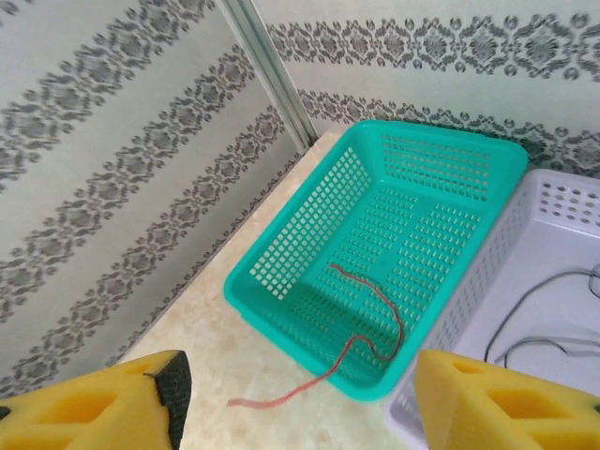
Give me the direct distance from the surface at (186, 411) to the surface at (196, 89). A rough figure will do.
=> 623 millimetres
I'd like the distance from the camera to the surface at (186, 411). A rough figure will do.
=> 93 millimetres
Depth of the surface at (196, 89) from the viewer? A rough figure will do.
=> 627 millimetres
